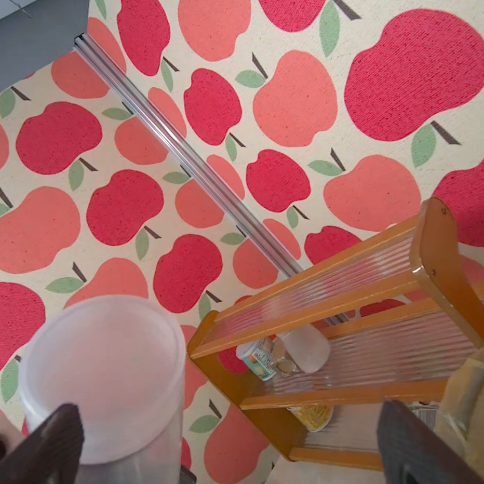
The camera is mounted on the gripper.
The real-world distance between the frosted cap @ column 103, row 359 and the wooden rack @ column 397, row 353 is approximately 46.6 cm.
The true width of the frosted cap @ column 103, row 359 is 5.2 cm.
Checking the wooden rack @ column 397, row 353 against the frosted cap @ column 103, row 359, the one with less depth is the frosted cap.
